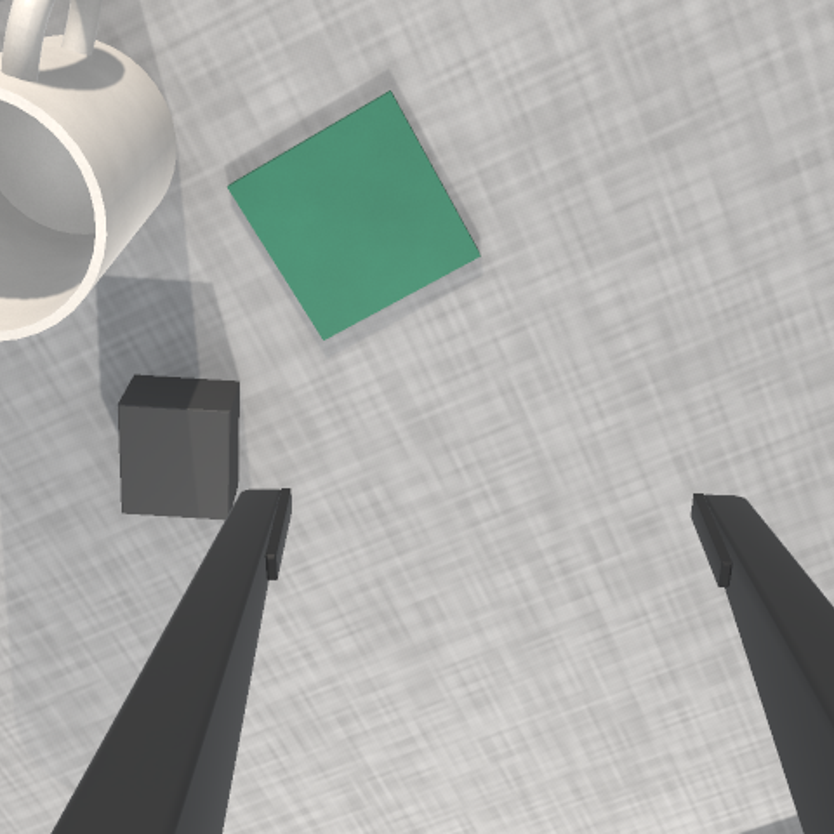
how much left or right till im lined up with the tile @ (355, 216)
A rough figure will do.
37 mm to the left

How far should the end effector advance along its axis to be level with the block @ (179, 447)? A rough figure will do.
225 mm

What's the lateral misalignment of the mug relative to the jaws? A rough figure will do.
167 mm to the left

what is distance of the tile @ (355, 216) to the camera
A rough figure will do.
416 mm

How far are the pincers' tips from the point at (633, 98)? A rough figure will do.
273 mm

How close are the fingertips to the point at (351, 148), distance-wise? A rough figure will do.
259 mm

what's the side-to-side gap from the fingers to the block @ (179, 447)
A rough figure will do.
103 mm to the left

